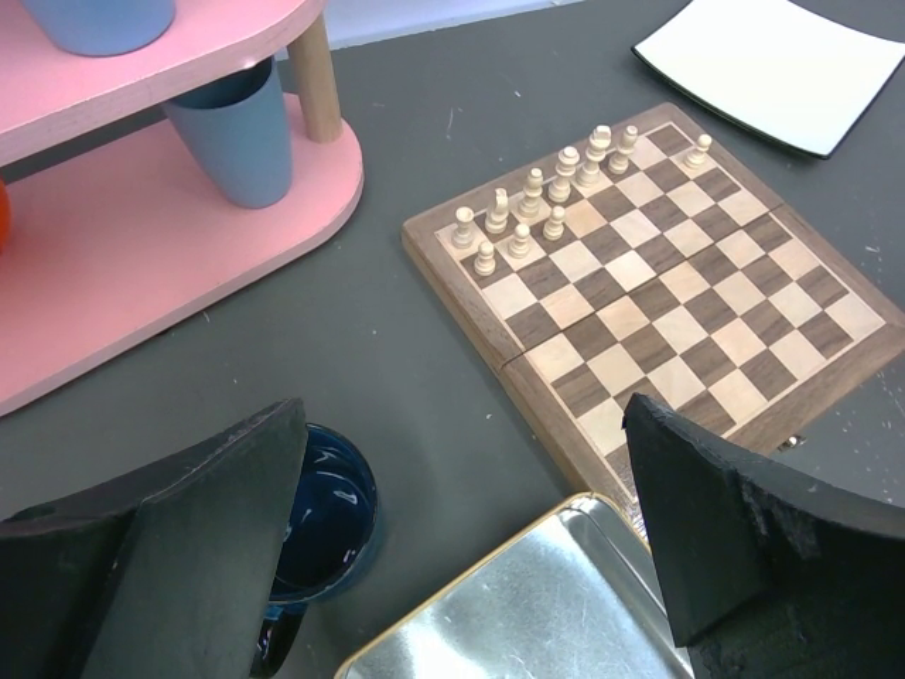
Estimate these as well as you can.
Measured from the gripper's fingertips, which is farther: the blue mug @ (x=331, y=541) or the board @ (x=686, y=290)?
[A] the blue mug
[B] the board
Answer: B
In the frame, is the blue mug to the right or to the left of the pale cream chessmen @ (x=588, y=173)?
[A] right
[B] left
Answer: B
In the camera image, is the board @ (x=686, y=290) up or down from the pale cream chessmen?
[A] down
[B] up
Answer: A
Is it true that advancing the gripper 0.2 m would make its fingertips overshoot the pale cream chessmen?
[A] Yes
[B] No
Answer: B
